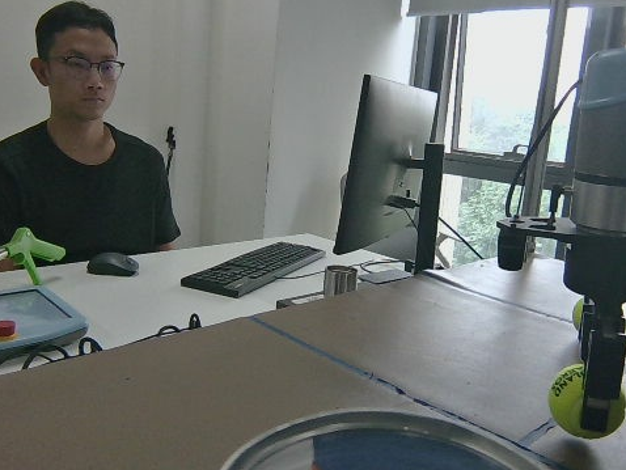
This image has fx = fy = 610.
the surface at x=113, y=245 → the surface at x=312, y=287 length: 1.7 ft
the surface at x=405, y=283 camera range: 3.5 ft
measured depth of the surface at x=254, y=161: 8.4 ft
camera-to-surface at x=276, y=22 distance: 7.9 ft
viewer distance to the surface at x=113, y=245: 5.0 ft
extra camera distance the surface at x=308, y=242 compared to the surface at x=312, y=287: 1.4 ft
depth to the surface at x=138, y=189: 5.1 ft
